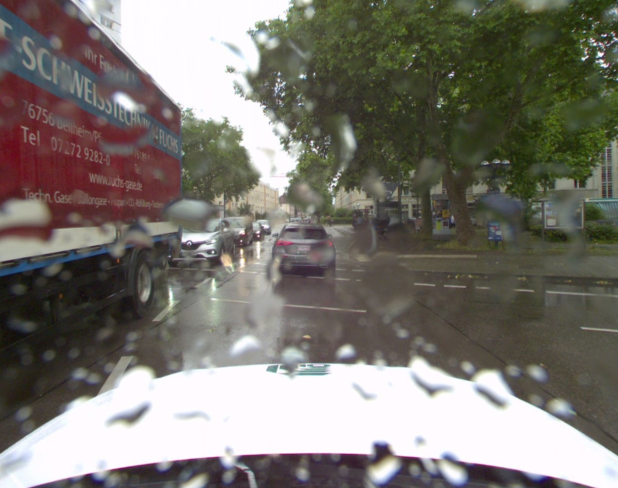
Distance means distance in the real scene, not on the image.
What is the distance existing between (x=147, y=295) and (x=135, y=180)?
200 cm

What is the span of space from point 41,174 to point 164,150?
11.8ft

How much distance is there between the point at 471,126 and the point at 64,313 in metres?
28.9

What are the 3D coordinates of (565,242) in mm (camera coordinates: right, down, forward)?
(12022, -131, 19064)

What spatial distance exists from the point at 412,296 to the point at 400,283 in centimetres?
189

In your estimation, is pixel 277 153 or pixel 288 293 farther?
pixel 277 153

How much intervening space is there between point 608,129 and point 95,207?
49.9 metres

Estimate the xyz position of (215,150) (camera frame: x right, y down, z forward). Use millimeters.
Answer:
(-13372, -13060, 53954)

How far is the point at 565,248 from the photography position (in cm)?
1652

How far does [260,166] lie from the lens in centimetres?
6293

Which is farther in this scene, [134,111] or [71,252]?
[134,111]

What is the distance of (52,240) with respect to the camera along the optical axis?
11.6ft

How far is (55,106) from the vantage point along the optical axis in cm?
345

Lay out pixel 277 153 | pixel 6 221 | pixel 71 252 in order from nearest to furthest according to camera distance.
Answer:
pixel 6 221 → pixel 71 252 → pixel 277 153

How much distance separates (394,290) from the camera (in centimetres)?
888

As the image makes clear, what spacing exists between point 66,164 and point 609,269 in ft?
43.4

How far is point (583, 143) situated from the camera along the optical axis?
38287 millimetres

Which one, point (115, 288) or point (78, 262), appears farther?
point (115, 288)

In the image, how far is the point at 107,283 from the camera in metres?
5.37

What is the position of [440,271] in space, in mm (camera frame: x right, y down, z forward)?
(3805, 763, 11715)

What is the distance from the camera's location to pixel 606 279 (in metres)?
10.1

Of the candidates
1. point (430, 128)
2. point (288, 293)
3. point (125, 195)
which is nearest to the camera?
point (125, 195)

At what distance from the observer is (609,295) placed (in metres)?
8.28
